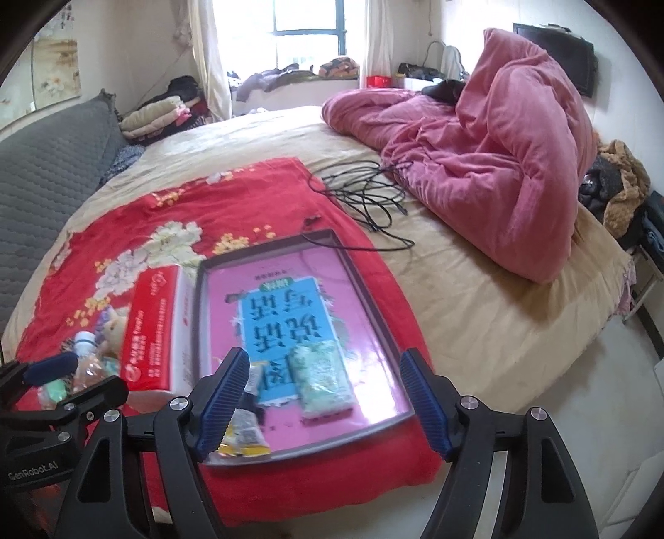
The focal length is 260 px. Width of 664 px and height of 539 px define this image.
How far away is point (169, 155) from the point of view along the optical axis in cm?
99.2

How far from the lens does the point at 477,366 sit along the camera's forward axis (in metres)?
0.272

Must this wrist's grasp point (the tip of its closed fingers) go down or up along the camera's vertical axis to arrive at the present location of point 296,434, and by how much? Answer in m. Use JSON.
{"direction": "down", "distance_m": 0.117}

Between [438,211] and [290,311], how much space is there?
337 millimetres

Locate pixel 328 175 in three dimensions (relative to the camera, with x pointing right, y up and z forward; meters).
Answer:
(0.004, 0.289, 0.641)

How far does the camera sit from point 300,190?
1.887ft

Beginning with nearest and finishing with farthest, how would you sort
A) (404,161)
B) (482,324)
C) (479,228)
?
(482,324), (479,228), (404,161)

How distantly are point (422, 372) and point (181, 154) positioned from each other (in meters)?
1.291

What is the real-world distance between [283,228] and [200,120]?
1.809 meters

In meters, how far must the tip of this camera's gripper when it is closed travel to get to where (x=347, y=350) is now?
0.172

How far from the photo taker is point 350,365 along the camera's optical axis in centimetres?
28.1

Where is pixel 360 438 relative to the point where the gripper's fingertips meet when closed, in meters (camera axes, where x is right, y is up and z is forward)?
(0.030, -0.105, 0.075)

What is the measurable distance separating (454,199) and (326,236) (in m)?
0.238

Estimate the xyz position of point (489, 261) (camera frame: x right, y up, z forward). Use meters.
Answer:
(0.293, 0.040, 0.394)

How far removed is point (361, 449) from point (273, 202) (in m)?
0.501

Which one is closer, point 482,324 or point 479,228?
point 482,324

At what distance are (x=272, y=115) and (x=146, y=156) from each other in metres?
0.822

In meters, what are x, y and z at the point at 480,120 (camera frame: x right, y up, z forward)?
(0.305, 0.325, 0.362)

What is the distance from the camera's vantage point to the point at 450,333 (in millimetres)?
306

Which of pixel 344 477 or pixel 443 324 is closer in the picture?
pixel 344 477

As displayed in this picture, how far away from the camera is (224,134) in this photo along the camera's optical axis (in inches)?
43.76

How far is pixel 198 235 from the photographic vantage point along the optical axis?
47.5cm

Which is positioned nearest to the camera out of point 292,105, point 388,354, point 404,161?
point 388,354

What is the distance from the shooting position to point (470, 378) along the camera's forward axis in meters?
0.263

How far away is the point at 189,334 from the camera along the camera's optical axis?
0.273m

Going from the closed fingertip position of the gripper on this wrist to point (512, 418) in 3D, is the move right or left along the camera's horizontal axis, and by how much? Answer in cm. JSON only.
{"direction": "right", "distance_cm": 6.7}

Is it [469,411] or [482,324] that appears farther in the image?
[482,324]
